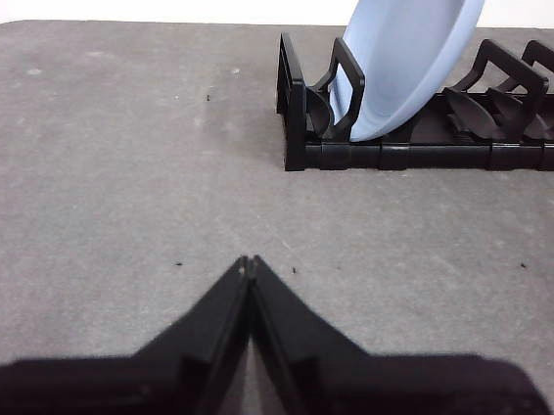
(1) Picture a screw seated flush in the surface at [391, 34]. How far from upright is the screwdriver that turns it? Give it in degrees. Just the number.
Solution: 69
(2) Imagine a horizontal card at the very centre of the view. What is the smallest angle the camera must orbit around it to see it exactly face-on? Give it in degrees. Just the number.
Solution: 51
